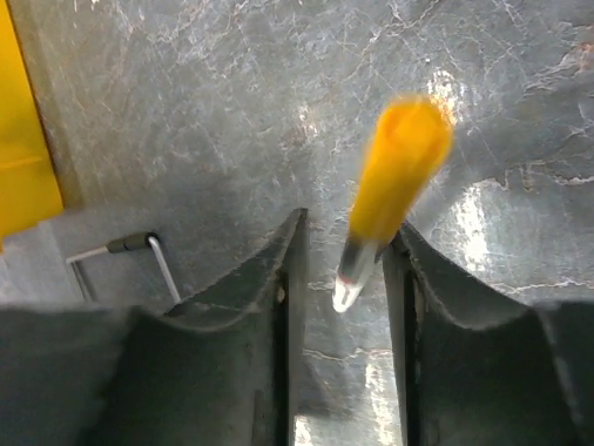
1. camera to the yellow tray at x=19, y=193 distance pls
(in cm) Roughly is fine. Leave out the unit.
33
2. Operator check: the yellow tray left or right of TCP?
left
